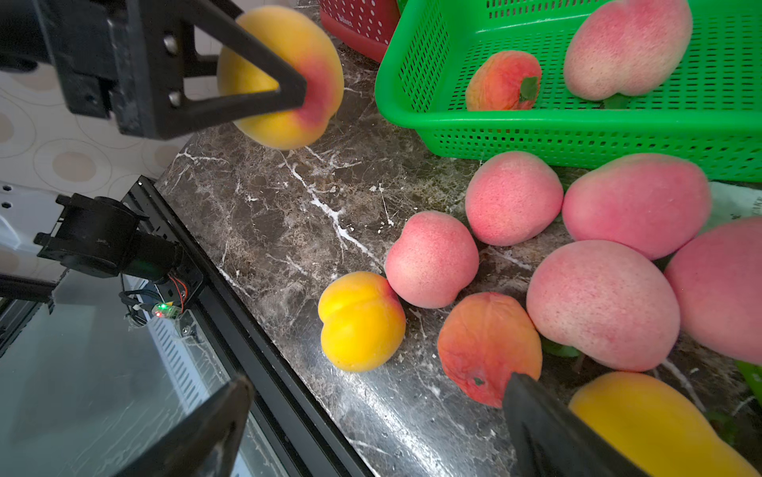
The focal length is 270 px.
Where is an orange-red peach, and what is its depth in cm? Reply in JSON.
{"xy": [489, 347], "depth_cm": 17.7}
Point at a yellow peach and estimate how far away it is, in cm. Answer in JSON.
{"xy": [289, 41], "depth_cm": 15.3}
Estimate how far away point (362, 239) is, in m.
0.33
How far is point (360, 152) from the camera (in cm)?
38.6
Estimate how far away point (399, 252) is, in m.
0.23
